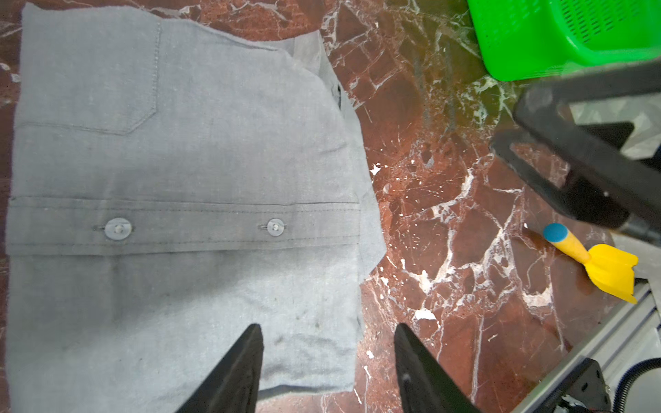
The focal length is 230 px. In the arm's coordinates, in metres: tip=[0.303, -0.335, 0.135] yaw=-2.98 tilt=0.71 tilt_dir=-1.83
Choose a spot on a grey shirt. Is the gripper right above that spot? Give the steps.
Grey shirt: at (179, 161)
Going straight down, the gripper lands at: (289, 299)
Offset right in the image ≈ -0.076 m
Offset up in the image ≈ 0.086 m
Image right, in the arm's axes = (cos(yaw), sin(yaw)) = (cos(-2.98), sin(-2.98)) = (-0.987, -0.161)
Image up, in the arm's axes = (-sin(yaw), cos(yaw)) = (0.161, -0.987)
Move = offset right * image right + offset up * image up = -0.076 * (-0.987, -0.161) + 0.086 * (0.161, -0.987) = (0.089, -0.073) m
Target = tip + move = (0.303, -0.335) + (0.089, -0.073) = (0.392, -0.408) m
Distance to move = sqrt(0.089^2 + (-0.073)^2) = 0.115 m
Lined up (within 0.02 m)? 0.115 >= 0.02, so no
